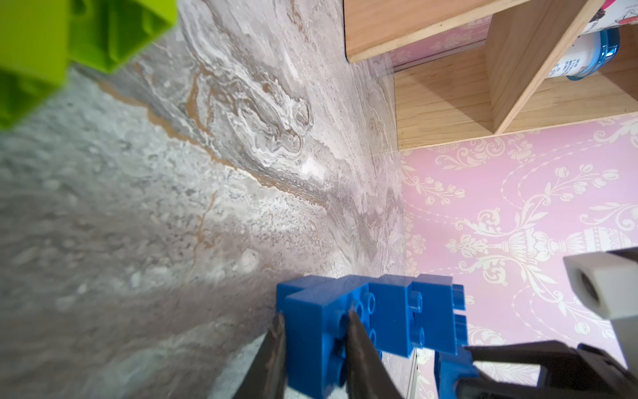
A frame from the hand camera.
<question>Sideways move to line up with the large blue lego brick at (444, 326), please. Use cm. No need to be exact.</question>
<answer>right 7 cm</answer>
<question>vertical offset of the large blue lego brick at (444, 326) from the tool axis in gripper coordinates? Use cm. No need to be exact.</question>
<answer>down 2 cm</answer>
